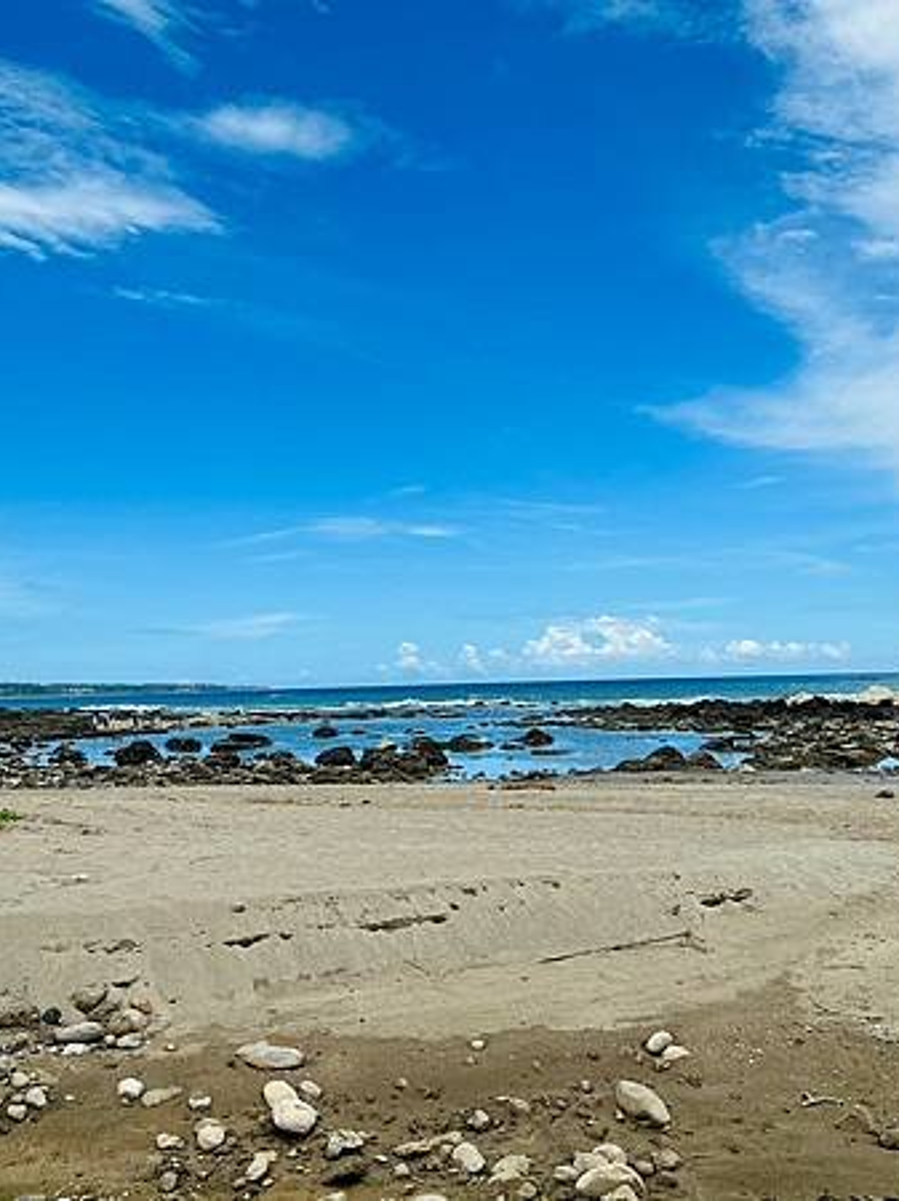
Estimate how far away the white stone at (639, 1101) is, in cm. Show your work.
Edge pixels: (613, 1093), (671, 1114)
Actual span ≈ 40.7 cm
Span in the image = √((671 - 613)² + (1114 - 1093)²) = 62 px
Focal length ≈ 1140 px
Distance = focal length × actual span / span in the image = 1140 × 40.7 / 62 = 748.4 cm
